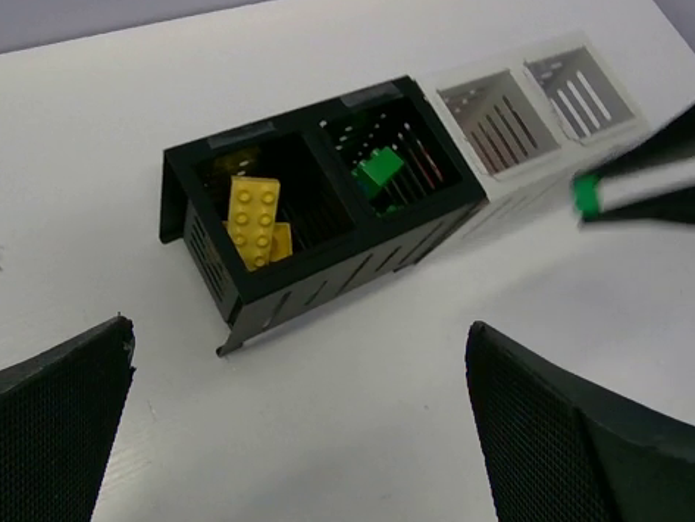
Camera-to-point at column 33, row 49 range? -> ~47.6 cm
What's the distance to the point at column 313, row 268 from the camera position? -> ~33.8 cm
Looking at this photo, would you say the small pale strip at pixel column 241, row 136 is nearer to the camera than the point at column 166, row 371? -> yes
Tell me the distance from the viewpoint to the point at column 519, row 480. -> ~11.0 cm
The point at column 250, row 63 is how far from the camera? -> ~54.2 cm
What is the distance between the camera and the point at column 179, row 440? -> ~39.9 cm
